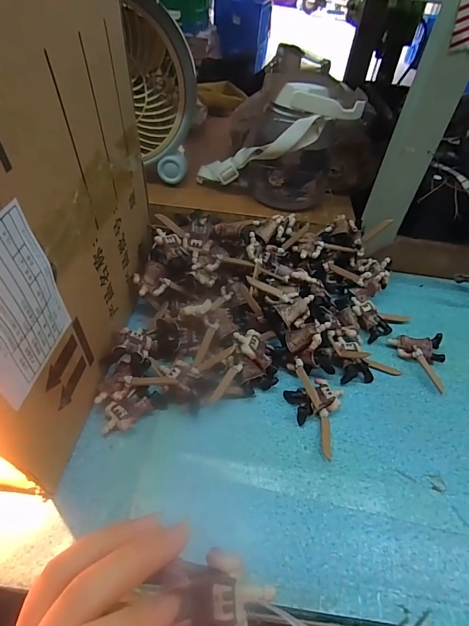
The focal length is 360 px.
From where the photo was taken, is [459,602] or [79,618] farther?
[459,602]

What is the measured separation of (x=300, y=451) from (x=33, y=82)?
34.7cm

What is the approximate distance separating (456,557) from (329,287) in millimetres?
309

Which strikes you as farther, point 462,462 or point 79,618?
point 462,462

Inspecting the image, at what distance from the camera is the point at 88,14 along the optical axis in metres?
0.26

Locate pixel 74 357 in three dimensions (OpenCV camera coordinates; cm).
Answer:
(-13.4, 3.7, 30.0)

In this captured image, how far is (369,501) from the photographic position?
0.32 metres

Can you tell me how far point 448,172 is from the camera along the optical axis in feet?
1.41

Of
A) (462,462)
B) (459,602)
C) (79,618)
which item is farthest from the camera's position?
(462,462)

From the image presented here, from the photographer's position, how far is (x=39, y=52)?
0.21 metres

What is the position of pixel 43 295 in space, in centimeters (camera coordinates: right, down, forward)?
(-12.7, -1.2, 23.9)

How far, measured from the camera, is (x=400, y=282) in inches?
20.85

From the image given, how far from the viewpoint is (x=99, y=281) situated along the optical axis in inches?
12.88

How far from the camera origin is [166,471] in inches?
12.57

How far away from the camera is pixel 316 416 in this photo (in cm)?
36.6

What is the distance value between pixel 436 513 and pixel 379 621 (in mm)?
102

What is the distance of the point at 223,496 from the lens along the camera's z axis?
1.014ft

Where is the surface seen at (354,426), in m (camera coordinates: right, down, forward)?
(0.122, 0.115, 0.364)

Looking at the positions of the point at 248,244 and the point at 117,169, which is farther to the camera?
the point at 248,244

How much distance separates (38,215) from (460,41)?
15.64 inches

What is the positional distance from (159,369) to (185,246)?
5.95 inches

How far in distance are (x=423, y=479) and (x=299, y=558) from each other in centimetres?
14.0

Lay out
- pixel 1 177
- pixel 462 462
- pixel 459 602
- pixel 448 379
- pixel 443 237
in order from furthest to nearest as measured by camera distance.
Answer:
pixel 443 237
pixel 448 379
pixel 462 462
pixel 459 602
pixel 1 177
